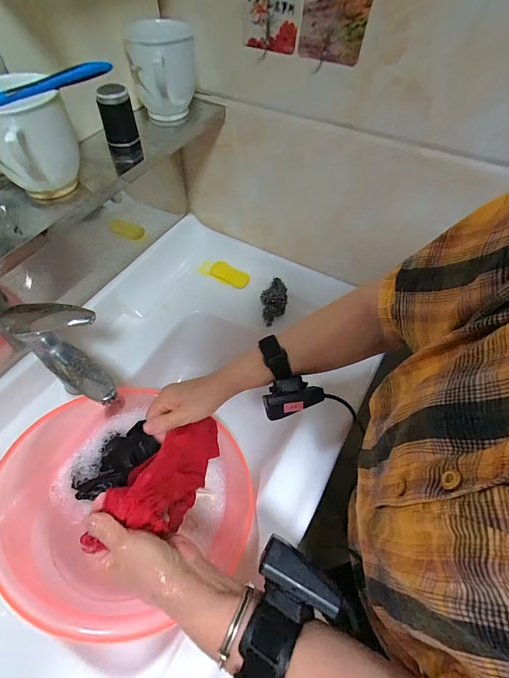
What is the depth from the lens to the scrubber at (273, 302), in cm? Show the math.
Opposite edges: (272, 280), (272, 326)
Real size parallel to the image plane: about 8.5 cm
Size in the image = 326 - 280 = 46 px
Focal length: about 330 px
Distance from the camera = focal length * real size / size in the image = 330 * 8.5 / 46 = 61.0 cm
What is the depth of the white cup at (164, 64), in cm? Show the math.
Opposite edges: (157, 19), (164, 123)
Real size parallel to the image plane: about 13.5 cm
Size in the image = sqrt((164 - 157)^2 + (123 - 19)^2) = 104 px
Distance from the camera = focal length * real size / size in the image = 330 * 13.5 / 104 = 42.8 cm
